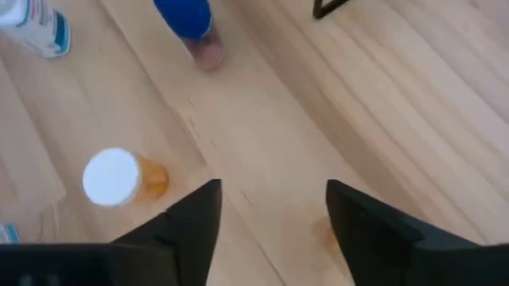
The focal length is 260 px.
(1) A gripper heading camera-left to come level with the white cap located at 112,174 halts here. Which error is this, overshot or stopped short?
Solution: Stopped short
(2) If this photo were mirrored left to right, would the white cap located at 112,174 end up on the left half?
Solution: No
